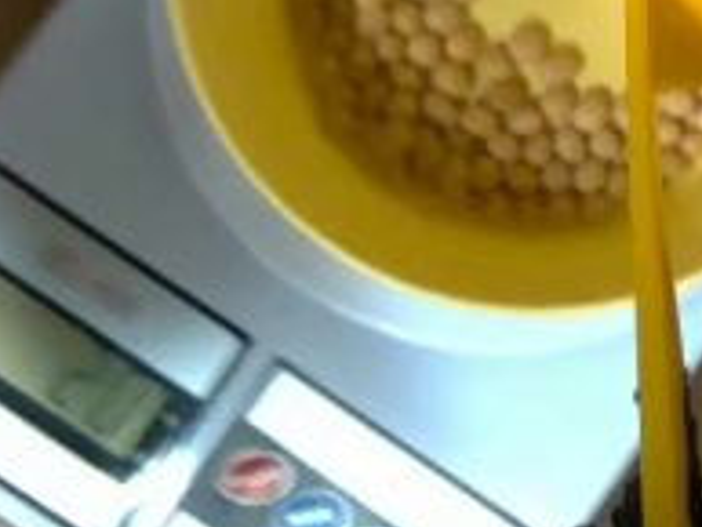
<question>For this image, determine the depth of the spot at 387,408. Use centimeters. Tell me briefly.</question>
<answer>Depth: 25.4 cm.</answer>
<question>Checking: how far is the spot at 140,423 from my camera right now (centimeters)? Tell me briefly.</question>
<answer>26.4 cm, roughly.</answer>
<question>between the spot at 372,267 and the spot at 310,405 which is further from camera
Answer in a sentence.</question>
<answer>The spot at 310,405, it's more distant.</answer>
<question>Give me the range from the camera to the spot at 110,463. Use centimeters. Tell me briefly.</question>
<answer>Around 26.6 cm.</answer>
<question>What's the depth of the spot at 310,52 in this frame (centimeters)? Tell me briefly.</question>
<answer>Estimated at 22.2 cm.</answer>
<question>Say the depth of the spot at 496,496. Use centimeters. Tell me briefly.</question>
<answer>About 25.1 cm from the camera.</answer>
